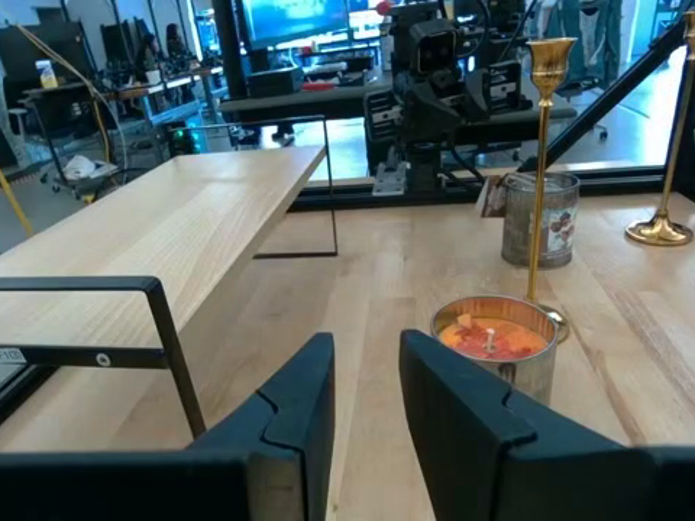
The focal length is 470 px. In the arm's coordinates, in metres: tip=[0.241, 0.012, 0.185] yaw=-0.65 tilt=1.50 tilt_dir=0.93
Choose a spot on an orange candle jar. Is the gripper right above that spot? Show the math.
Orange candle jar: pixel (494, 327)
Where the gripper would land: below the picture
Offset right in the picture ≈ 0.095 m
Offset up in the picture ≈ 0.176 m
Picture right, in the arm's axes = (cos(yaw), sin(yaw)) = (cos(-0.65), sin(-0.65)) = (0.796, -0.605)
Picture up, in the arm's axes = (-sin(yaw), cos(yaw)) = (0.605, 0.796)
Move = offset right × picture right + offset up × picture up = 0.095 × (0.796, -0.605) + 0.176 × (0.605, 0.796) = (0.182, 0.083) m
New position = tip + move = (0.241, 0.012) + (0.182, 0.083) = (0.423, 0.095) m
Length of the move = √(0.182² + 0.083²) = 0.200 m
Lined up (within 0.02 m)? 0.200 ≥ 0.02, so no
